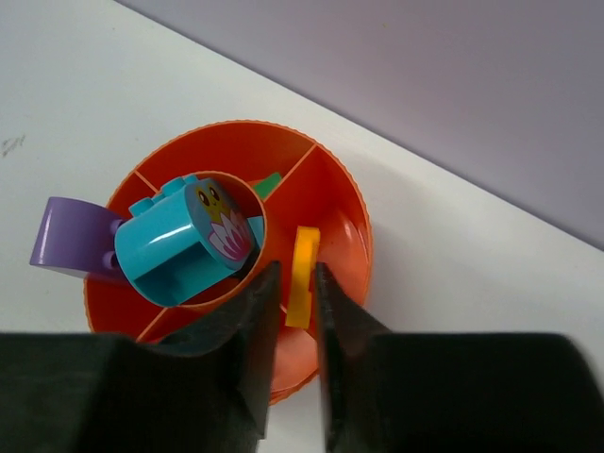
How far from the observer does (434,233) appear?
26.5 cm

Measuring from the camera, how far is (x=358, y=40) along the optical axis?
0.220 metres

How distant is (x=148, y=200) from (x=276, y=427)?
17.5cm

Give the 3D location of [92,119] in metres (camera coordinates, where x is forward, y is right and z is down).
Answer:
(0.330, -0.195, -0.095)

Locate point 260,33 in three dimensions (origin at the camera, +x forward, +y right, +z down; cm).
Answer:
(27.3, -3.7, -14.2)

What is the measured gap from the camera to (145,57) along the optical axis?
1.129 ft

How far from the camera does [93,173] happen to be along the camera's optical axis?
0.313 metres

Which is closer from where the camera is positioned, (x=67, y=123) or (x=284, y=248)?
(x=284, y=248)

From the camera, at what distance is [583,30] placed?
141mm

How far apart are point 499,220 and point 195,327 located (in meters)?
0.241

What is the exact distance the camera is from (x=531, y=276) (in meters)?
0.248

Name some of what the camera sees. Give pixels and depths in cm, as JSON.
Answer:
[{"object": "tub", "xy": [351, 193], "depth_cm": 19.4}]

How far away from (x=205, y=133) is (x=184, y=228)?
9.1cm

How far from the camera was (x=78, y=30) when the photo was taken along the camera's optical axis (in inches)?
14.35

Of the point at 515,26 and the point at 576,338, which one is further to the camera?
the point at 576,338

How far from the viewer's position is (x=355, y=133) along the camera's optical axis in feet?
0.968

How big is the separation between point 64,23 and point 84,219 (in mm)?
320

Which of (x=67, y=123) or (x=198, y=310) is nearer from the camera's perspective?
(x=198, y=310)
